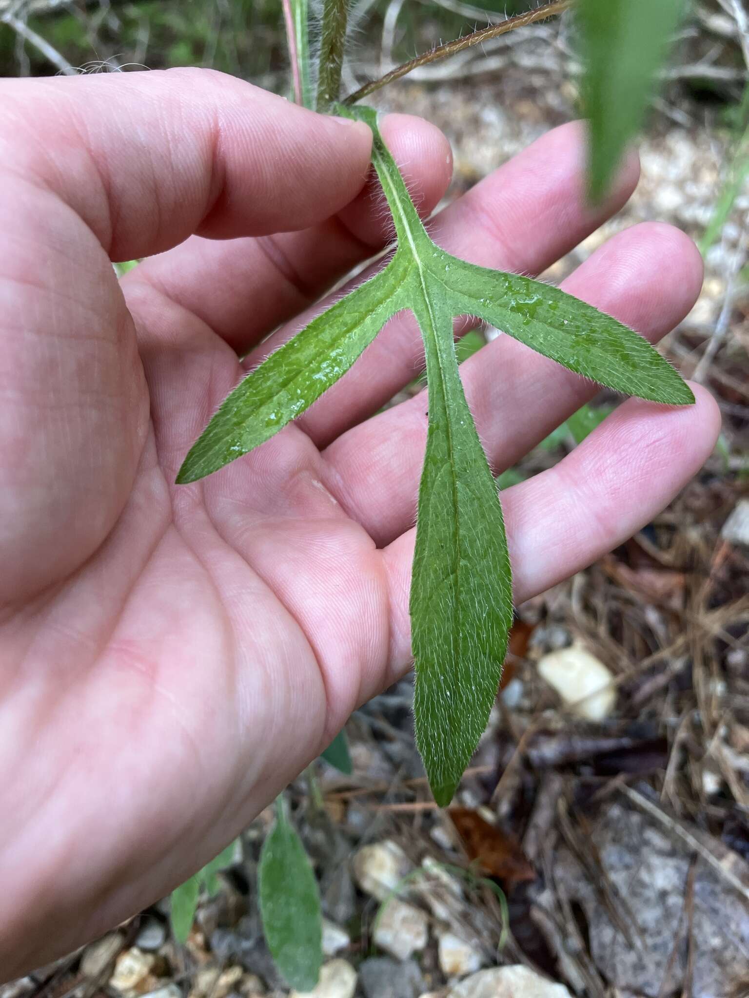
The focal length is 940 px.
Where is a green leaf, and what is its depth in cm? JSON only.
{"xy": [452, 445], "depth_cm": 18.3}
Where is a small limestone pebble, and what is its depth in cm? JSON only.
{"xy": [579, 681], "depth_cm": 26.1}
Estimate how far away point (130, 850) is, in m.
0.15
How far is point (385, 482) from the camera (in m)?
0.22
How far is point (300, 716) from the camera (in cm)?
17.5
